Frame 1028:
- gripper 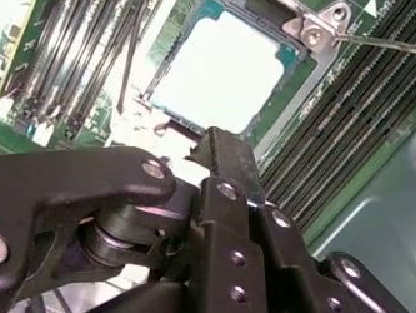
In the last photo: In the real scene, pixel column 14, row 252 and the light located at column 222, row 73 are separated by 15.8 centimetres, point to point.
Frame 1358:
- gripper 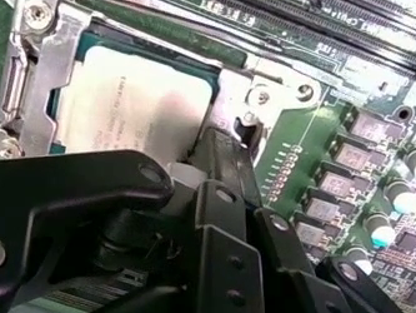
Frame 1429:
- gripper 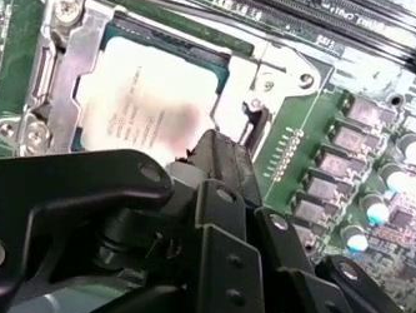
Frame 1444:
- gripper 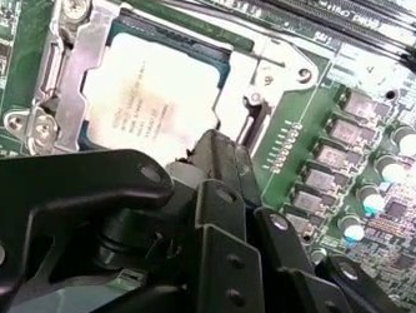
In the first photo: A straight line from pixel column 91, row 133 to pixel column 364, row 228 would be 14.0 centimetres long.
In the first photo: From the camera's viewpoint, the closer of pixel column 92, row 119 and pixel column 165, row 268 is pixel column 165, row 268.
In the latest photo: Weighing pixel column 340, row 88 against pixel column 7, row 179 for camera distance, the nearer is pixel column 7, row 179.
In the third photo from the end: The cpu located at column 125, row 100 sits 15.0 centimetres from the camera.
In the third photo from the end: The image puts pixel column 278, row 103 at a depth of 15.5 centimetres.
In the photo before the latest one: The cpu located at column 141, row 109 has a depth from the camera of 17.1 centimetres.
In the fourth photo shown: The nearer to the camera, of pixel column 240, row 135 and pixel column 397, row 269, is pixel column 240, row 135.
